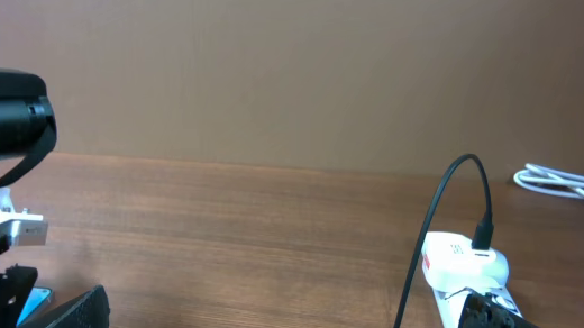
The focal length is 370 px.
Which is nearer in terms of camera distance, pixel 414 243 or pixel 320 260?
pixel 320 260

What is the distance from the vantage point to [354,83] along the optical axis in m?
0.590

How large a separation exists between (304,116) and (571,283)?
1.366 feet

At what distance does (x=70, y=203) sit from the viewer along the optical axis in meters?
0.513

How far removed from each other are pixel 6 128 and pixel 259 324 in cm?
25.5

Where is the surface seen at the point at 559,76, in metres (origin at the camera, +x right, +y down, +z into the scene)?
(0.405, -0.131, 0.559)

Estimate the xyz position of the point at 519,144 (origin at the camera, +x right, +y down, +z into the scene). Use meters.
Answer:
(0.374, -0.032, 0.604)

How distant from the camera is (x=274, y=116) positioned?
0.623 metres

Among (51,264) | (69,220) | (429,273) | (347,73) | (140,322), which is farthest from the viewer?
(347,73)

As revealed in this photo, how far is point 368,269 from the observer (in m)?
0.402

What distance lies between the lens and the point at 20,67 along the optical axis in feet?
2.077

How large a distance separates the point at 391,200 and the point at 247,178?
23.3 cm

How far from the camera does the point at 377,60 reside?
573 millimetres

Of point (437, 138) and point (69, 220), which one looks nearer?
point (69, 220)

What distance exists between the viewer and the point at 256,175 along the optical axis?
2.015ft

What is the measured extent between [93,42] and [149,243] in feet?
1.245

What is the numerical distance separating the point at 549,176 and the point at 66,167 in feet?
2.661

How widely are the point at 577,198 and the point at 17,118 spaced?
727 mm

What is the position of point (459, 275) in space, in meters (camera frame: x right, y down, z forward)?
(0.151, 0.100, 0.325)

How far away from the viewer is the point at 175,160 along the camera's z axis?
666 millimetres

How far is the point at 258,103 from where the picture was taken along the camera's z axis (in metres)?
0.618

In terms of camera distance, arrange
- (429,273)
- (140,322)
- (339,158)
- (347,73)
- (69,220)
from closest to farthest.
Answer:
(140,322), (429,273), (69,220), (347,73), (339,158)

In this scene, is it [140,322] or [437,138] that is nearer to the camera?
[140,322]
